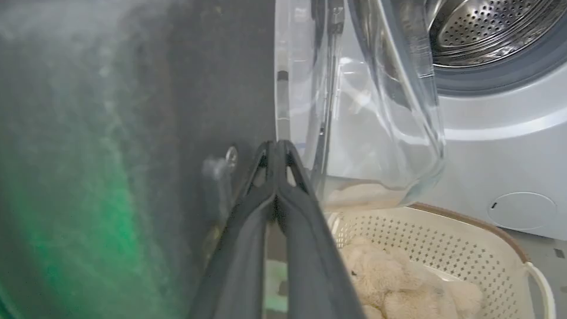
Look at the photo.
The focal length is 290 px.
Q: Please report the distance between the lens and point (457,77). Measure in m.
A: 0.463 metres
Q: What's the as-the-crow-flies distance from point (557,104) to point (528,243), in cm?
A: 33.1 centimetres
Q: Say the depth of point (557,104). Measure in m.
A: 0.424 metres
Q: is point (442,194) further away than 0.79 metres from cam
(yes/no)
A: no
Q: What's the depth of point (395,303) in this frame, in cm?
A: 44.8 centimetres
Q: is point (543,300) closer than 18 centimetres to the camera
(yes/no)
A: no
